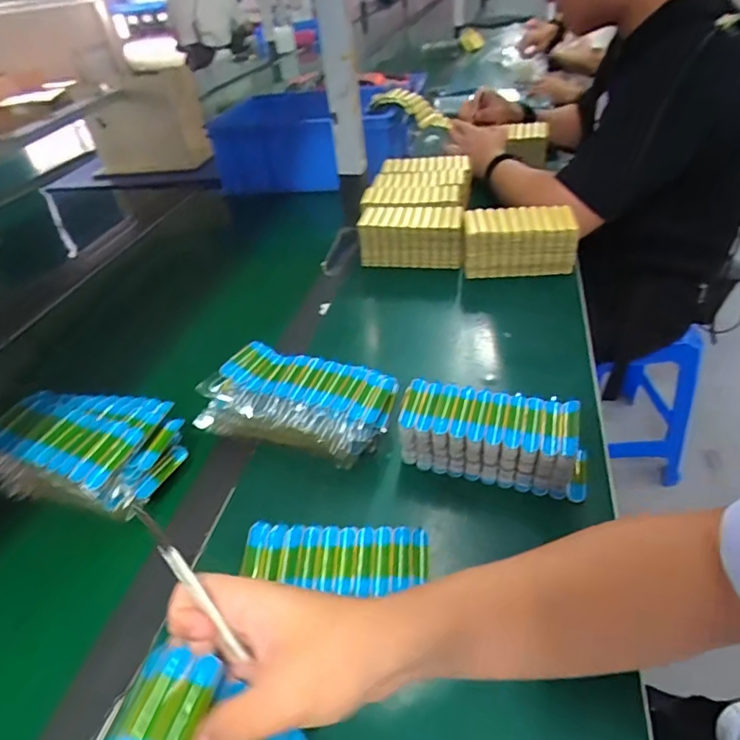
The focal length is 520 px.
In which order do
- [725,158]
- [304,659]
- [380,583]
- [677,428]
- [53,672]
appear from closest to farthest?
[304,659] → [380,583] → [53,672] → [725,158] → [677,428]

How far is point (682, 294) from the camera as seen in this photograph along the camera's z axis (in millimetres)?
1069

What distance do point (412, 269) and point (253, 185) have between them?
1.831 ft

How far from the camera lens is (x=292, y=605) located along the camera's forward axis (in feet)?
0.90

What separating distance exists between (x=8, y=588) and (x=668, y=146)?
1148mm

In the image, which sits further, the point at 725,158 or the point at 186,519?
the point at 725,158

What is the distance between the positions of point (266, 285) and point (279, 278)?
63 mm

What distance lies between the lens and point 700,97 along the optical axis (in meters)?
0.80

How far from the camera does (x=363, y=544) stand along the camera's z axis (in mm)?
446

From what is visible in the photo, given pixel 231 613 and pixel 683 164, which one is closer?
pixel 231 613

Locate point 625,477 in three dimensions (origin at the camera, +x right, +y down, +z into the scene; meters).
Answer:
(0.706, 0.297, 1.448)

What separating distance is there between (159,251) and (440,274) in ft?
3.33

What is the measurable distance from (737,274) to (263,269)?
1179mm

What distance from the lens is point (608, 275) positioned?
37.85 inches

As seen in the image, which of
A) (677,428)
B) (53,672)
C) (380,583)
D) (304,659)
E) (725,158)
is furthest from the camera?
(677,428)

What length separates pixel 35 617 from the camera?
66.8cm

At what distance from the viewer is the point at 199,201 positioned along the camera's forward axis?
1.32 metres

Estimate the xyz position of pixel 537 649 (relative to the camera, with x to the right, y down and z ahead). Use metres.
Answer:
(0.097, 0.161, 0.301)

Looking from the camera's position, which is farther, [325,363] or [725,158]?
[725,158]

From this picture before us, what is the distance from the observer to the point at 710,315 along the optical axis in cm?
111.1

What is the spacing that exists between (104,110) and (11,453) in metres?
1.11

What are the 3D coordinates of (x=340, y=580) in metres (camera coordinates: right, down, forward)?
(-0.023, 0.169, 0.421)

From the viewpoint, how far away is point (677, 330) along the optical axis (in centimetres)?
112.9
